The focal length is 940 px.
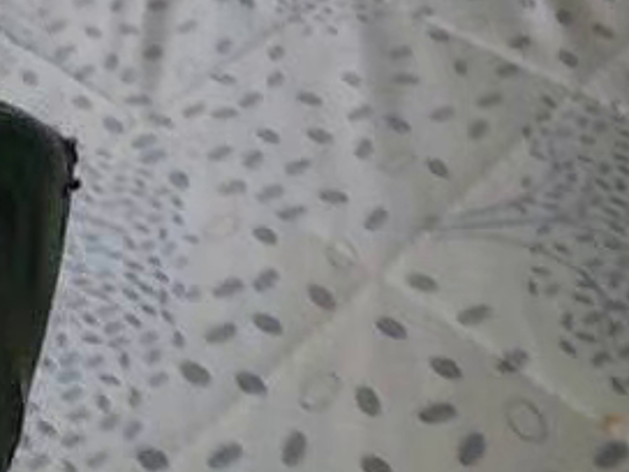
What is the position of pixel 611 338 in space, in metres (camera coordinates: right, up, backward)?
(0.075, -0.026, -0.243)

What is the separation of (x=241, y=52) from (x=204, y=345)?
120 mm

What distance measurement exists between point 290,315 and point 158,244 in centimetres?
4.6

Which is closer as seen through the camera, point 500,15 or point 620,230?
point 620,230

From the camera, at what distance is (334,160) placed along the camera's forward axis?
0.944 ft

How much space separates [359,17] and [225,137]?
75 mm

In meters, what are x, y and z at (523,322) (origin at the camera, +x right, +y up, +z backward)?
(0.054, -0.022, -0.248)

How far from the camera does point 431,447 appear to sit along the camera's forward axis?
22.8 cm

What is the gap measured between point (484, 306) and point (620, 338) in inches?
1.37

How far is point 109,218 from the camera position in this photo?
279mm

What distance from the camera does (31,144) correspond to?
0.089 metres

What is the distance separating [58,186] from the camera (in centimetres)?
9.8

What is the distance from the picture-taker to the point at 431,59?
1.040 feet

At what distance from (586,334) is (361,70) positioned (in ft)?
0.391

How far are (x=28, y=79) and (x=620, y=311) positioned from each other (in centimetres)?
20.7

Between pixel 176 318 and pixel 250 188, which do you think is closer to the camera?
pixel 176 318

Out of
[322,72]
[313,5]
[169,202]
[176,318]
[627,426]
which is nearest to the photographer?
[627,426]

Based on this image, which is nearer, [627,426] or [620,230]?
[627,426]

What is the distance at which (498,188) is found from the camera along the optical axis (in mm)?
277

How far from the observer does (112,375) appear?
243 mm

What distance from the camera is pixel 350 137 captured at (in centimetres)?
29.4

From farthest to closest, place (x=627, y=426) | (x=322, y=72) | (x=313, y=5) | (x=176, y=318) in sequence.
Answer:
(x=313, y=5) → (x=322, y=72) → (x=176, y=318) → (x=627, y=426)

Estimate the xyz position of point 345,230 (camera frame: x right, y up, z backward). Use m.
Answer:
(0.009, 0.002, -0.270)
